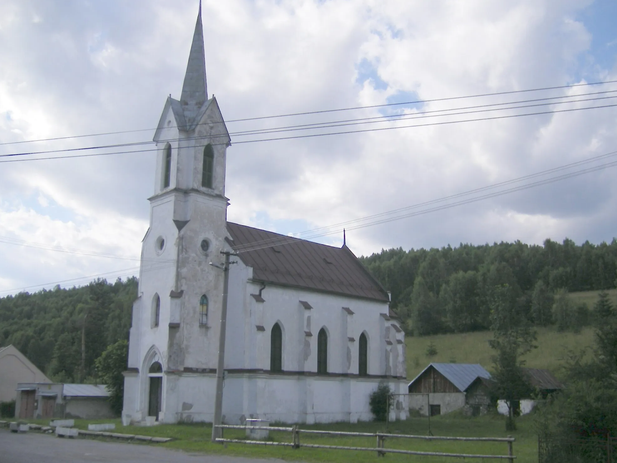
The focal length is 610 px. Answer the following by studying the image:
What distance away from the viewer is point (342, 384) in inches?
1591

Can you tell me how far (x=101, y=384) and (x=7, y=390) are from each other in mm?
10369

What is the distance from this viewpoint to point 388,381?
44.0 meters

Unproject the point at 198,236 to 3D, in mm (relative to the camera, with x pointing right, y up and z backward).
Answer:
(-6544, -281, -36455)

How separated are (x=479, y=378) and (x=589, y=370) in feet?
105

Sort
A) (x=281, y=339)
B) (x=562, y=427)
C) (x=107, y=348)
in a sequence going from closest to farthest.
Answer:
(x=562, y=427) < (x=281, y=339) < (x=107, y=348)

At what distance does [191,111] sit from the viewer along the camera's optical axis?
128 ft

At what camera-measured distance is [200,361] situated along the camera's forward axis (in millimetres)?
34625

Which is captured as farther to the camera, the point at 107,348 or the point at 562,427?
the point at 107,348

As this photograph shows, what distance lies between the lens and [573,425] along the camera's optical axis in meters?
18.6

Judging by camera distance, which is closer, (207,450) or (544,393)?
(207,450)

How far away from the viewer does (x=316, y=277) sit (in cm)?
4165

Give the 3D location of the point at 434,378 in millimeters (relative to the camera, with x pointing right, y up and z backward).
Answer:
(11428, -13335, -55407)

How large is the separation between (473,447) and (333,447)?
20.6 ft

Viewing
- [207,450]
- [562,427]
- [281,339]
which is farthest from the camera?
[281,339]

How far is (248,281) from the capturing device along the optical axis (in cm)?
3603

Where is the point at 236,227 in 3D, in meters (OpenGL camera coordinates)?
(-4.76, 0.25, -40.61)

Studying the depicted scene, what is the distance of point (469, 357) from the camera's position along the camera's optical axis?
77.5m

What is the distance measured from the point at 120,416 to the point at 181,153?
74.2 ft

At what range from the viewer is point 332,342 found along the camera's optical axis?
4070cm

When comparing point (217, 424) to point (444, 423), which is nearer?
point (217, 424)

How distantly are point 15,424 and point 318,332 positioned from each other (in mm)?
18114

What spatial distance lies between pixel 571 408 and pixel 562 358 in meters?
3.61
